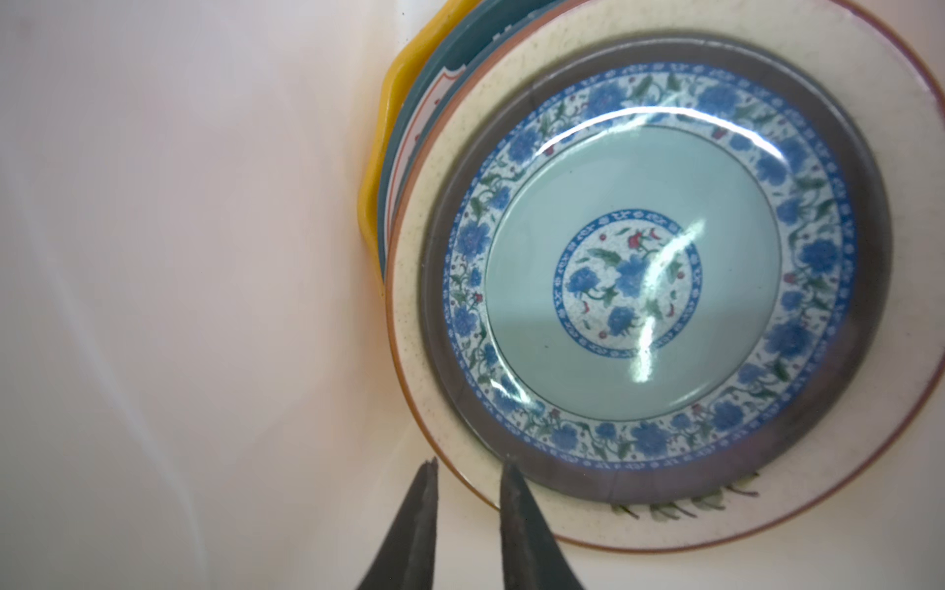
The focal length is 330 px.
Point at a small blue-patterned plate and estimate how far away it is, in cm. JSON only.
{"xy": [657, 265], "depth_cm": 12.7}
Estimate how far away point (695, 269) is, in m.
0.125
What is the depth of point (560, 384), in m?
0.139
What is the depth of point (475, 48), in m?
0.113
